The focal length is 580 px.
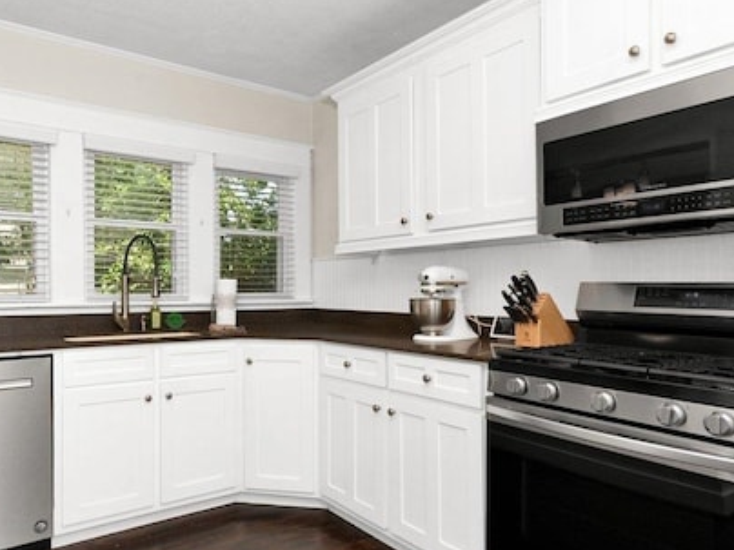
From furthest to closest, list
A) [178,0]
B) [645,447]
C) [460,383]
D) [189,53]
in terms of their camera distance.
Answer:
1. [189,53]
2. [178,0]
3. [460,383]
4. [645,447]

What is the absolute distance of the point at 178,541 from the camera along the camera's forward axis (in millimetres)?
2611

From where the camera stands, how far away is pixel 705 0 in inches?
72.7

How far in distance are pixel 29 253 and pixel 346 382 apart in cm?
186

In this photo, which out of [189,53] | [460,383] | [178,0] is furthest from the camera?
[189,53]

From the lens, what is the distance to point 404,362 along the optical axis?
8.25ft

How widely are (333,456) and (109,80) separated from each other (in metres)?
2.46

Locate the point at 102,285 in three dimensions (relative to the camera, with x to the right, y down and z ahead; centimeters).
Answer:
(-155, 6, 323)

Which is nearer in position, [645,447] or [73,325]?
[645,447]

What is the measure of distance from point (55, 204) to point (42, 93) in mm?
601

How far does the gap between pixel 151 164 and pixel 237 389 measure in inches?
59.3

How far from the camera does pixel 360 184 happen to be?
326 centimetres

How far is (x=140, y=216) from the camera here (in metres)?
3.42

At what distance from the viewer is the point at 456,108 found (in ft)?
8.86

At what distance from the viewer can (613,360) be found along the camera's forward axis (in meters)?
1.86

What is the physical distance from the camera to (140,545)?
2557mm

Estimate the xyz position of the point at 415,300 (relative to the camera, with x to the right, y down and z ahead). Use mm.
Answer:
(220, 123, 2809)

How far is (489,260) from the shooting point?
299cm

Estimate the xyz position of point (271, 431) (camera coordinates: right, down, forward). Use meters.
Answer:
(-0.52, 0.85, 3.08)

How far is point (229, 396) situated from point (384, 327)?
105 centimetres

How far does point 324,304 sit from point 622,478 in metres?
2.62

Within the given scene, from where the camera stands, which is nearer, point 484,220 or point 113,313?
point 484,220

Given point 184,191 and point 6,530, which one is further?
point 184,191
